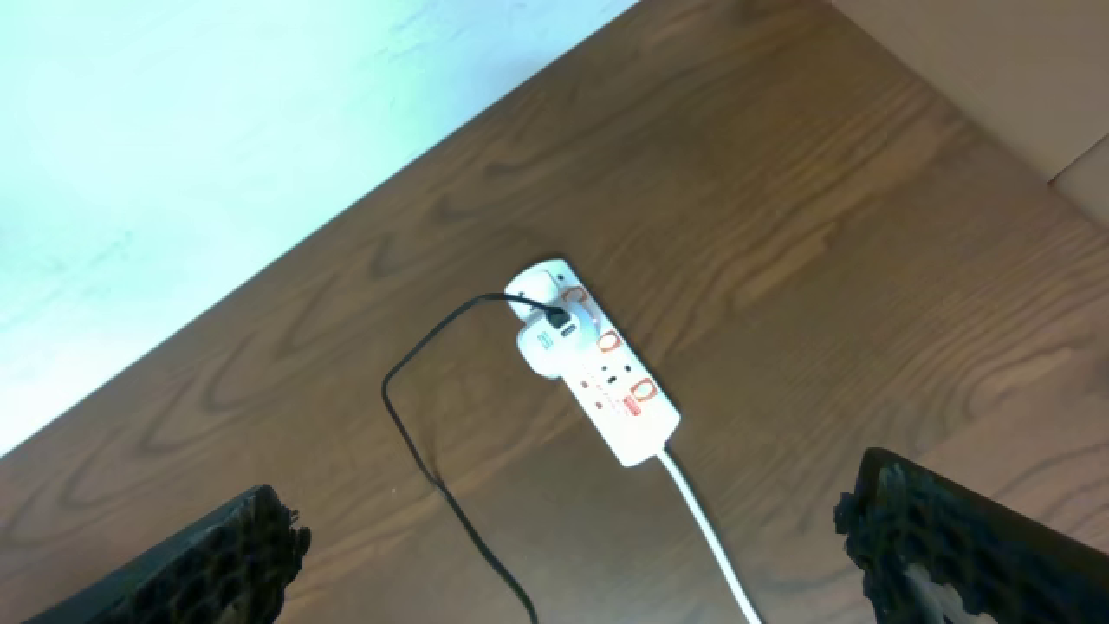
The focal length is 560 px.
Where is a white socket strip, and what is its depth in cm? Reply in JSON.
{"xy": [629, 408], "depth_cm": 48.8}
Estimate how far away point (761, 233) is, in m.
0.535
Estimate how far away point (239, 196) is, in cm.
55.5
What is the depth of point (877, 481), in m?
0.087
